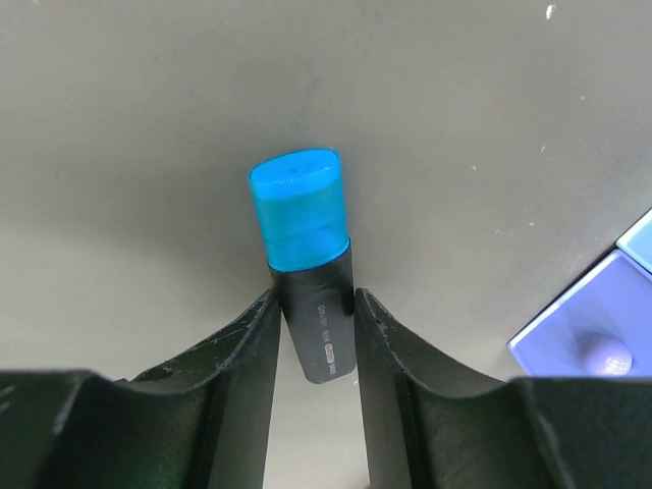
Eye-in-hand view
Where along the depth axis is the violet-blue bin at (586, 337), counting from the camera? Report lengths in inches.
7.2

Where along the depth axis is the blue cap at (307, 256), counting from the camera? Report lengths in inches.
4.8

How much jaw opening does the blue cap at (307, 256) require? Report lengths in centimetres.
2.5

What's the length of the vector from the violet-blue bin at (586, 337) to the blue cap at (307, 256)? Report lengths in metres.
0.145

